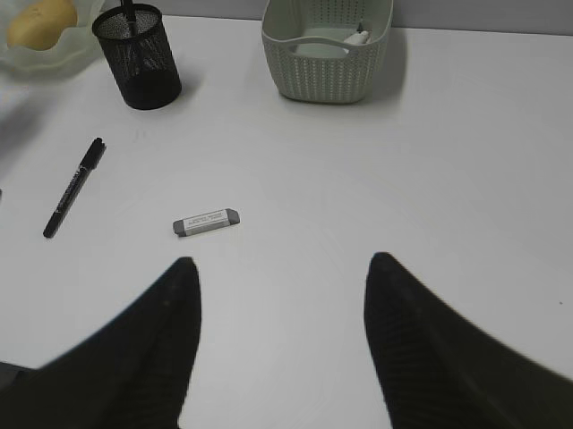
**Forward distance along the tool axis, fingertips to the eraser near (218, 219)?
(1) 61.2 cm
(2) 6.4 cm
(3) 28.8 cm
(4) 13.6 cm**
(3) 28.8 cm

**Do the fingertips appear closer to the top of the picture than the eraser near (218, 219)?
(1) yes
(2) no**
(2) no

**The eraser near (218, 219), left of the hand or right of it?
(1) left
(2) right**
(1) left

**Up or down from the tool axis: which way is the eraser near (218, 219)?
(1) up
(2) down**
(2) down

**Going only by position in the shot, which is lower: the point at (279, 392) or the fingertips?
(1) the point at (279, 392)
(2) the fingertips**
(1) the point at (279, 392)

